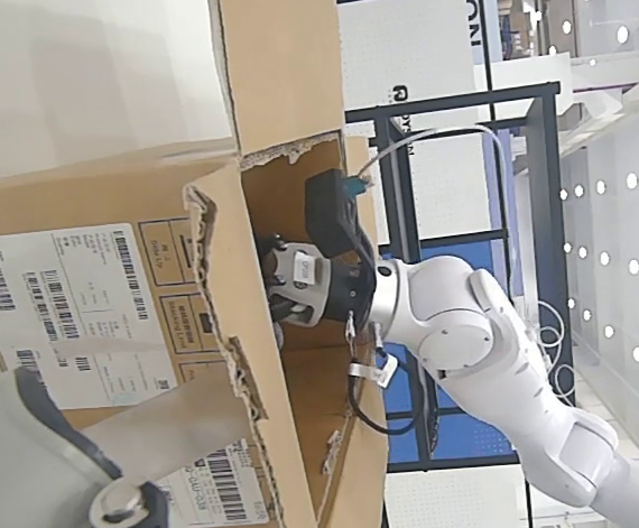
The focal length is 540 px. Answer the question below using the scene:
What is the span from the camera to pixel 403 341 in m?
0.501

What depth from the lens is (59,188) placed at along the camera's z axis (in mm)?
287

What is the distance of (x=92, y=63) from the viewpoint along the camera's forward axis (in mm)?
458

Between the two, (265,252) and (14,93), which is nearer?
(14,93)

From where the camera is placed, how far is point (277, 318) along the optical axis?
485 millimetres

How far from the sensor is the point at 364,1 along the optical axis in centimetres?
326.3

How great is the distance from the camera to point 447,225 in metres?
3.232

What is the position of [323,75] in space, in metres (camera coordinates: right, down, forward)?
(0.005, -0.150, 0.465)

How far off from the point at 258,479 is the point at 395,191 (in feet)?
3.043

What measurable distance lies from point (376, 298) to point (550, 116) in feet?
2.513

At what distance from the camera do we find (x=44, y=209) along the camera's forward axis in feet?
0.958

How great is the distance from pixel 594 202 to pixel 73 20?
7.532m

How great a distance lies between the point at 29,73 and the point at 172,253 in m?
0.191

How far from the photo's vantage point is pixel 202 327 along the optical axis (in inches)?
11.52

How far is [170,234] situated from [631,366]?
7094 millimetres

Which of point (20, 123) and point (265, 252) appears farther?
point (265, 252)

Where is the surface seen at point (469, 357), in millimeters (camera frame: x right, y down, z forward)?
(141, 87, 496)

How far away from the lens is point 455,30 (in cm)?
314.5

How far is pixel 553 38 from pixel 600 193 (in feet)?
6.607

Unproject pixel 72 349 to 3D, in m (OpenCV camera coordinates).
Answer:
(-0.131, 0.047, 0.313)
